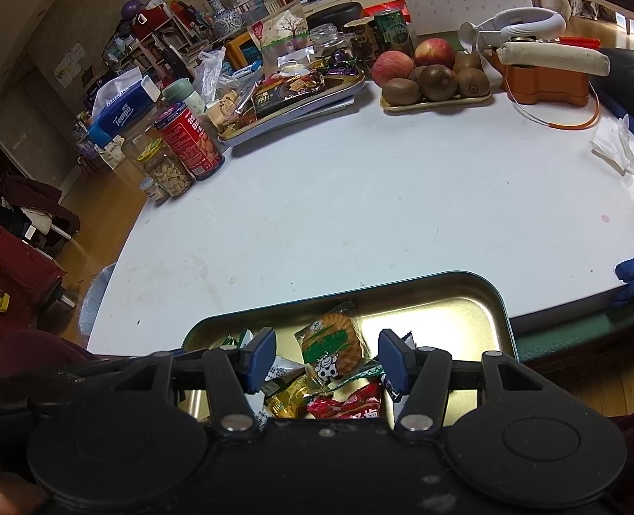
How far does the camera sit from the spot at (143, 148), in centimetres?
around 55.3 centimetres

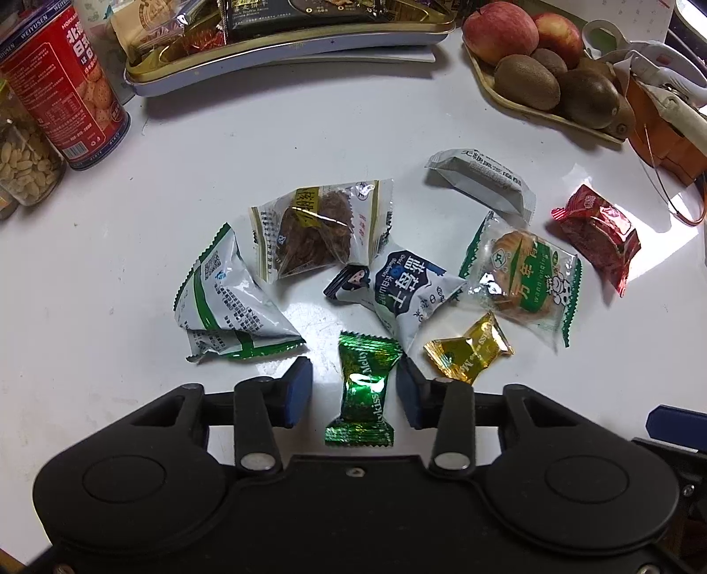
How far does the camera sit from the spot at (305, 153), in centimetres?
around 20.1 centimetres

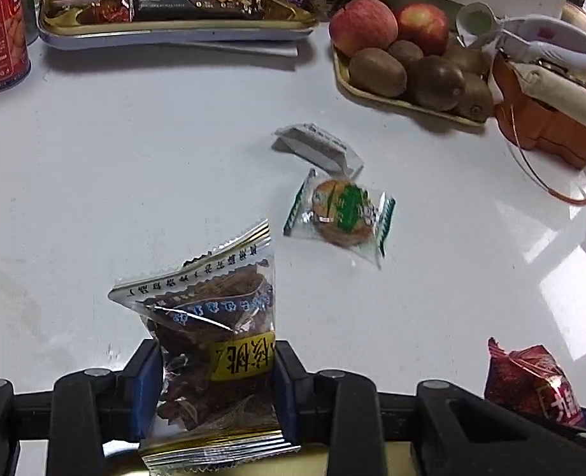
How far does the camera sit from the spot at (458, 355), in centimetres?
around 31.9 centimetres

